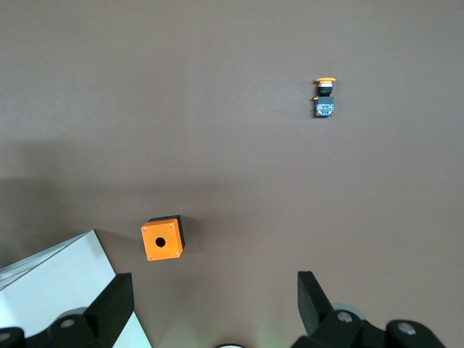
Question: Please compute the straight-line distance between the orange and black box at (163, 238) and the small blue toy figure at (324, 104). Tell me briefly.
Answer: approx 435 millimeters

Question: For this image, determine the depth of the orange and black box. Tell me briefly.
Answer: Maybe 593 millimeters.

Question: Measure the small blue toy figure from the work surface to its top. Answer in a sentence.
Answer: It's 28 millimeters tall.

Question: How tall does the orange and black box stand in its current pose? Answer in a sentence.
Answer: It's 63 millimeters tall.

